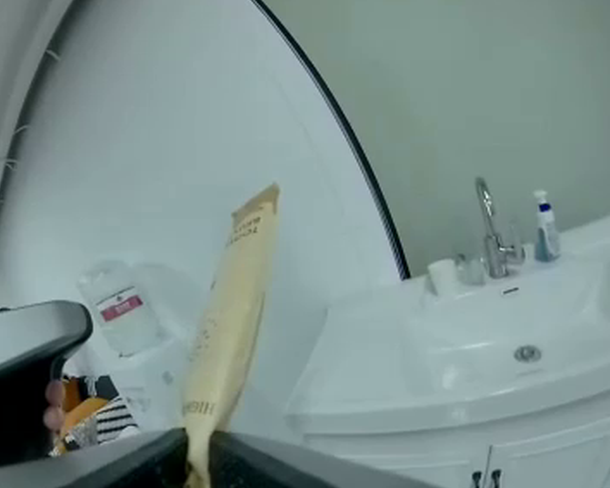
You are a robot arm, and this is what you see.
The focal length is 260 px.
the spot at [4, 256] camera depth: 167.6 centimetres
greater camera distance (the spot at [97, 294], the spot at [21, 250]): the spot at [21, 250]
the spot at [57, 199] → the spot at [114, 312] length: 102.2 centimetres
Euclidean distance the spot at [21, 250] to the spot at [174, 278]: 202.8 centimetres
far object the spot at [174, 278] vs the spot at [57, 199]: the spot at [57, 199]
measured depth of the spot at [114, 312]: 85.2 centimetres
